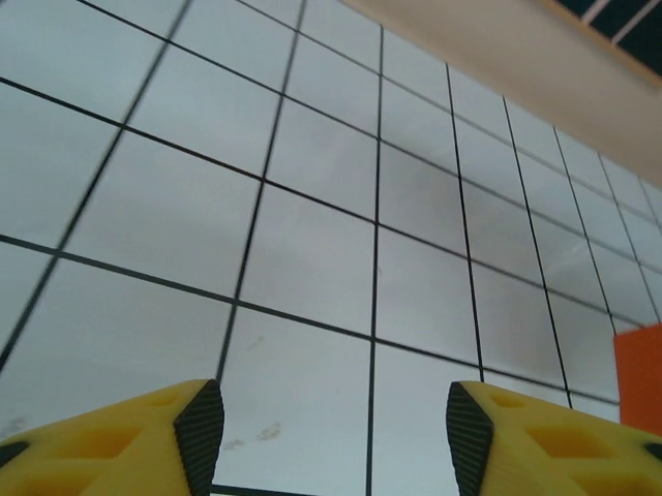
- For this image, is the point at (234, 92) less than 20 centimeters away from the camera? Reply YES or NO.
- NO
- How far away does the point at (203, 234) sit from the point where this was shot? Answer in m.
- About 0.263 meters from the camera.
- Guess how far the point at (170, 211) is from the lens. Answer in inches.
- Maybe 10.2 inches.
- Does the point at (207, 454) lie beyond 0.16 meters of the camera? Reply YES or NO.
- NO
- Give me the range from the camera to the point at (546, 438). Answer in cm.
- That's 6.9 centimeters.
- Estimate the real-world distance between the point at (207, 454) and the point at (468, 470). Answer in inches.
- About 2.1 inches, straight-line.
